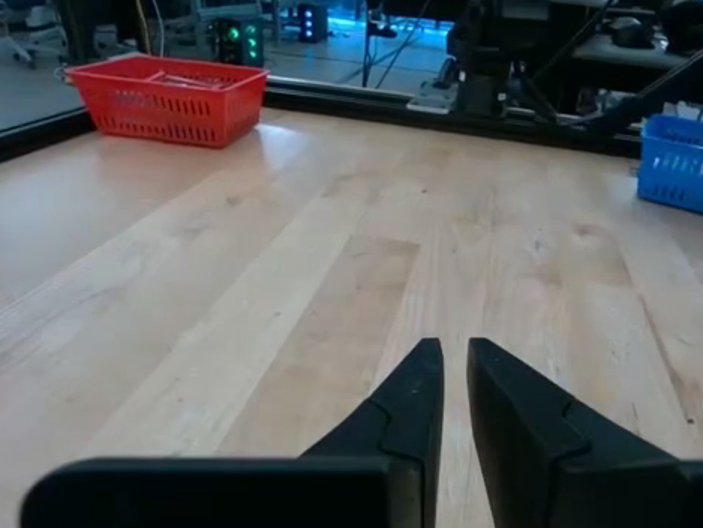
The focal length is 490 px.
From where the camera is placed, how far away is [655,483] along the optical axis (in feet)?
0.118

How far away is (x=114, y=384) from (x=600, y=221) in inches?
13.82

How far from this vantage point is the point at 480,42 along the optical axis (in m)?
0.524

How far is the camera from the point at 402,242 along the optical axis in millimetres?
331

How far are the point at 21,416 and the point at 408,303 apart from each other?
0.583 feet

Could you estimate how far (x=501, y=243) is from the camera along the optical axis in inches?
13.22

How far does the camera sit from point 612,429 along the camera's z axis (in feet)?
0.199

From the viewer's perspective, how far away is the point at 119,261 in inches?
11.86

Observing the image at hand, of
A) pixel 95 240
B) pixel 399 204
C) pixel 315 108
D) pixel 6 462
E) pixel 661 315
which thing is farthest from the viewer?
pixel 315 108

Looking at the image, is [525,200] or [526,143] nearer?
[525,200]

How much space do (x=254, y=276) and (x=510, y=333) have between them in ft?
0.490

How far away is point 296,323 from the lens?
25.5cm

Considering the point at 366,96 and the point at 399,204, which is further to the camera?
the point at 366,96

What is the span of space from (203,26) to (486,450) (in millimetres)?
4465

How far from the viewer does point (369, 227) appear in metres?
0.350

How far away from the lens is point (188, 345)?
239mm

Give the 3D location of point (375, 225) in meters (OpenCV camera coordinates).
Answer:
(0.018, -0.028, 0.353)

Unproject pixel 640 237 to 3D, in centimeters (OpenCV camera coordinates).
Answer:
(22.3, -2.0, 35.0)

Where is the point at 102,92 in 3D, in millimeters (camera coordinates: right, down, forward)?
(-226, -157, 473)

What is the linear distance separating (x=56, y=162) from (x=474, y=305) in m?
0.371

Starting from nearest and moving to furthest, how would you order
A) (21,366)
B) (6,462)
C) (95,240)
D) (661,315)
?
1. (6,462)
2. (21,366)
3. (661,315)
4. (95,240)

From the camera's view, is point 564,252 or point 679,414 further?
point 564,252

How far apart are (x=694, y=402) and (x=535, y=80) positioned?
1.946 ft
